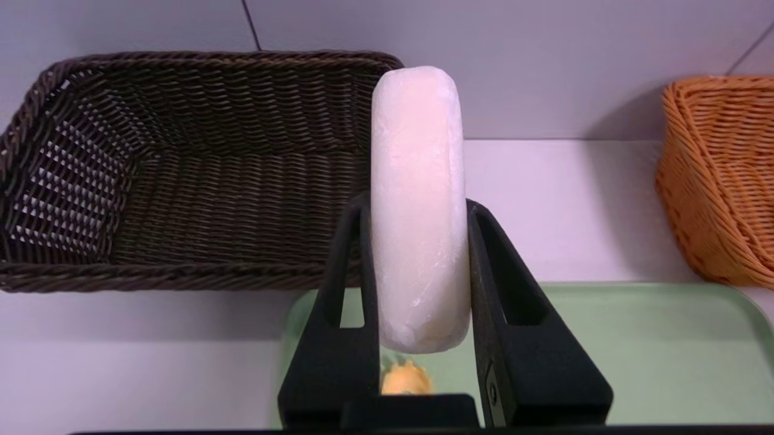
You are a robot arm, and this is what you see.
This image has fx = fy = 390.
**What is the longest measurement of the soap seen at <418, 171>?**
116mm.

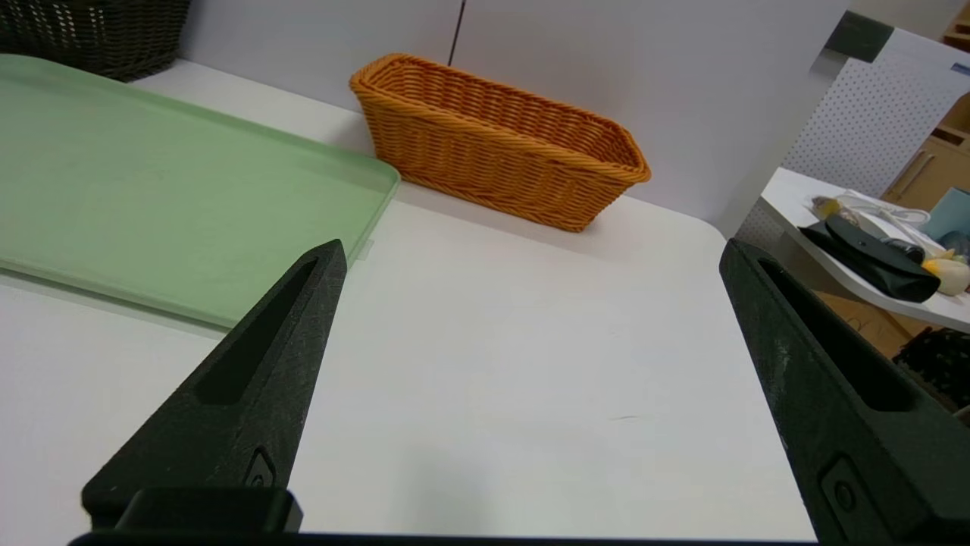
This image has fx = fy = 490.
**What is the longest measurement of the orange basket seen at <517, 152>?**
254mm.

